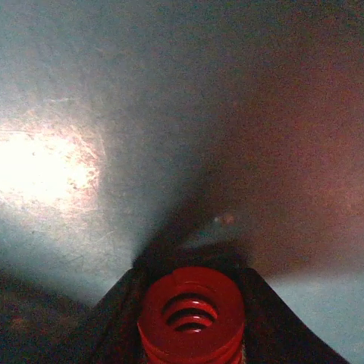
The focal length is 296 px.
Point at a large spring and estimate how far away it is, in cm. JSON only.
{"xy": [192, 311], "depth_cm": 8.7}
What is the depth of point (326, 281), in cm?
10.0
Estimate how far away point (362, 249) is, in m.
0.094
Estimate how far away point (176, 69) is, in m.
0.068
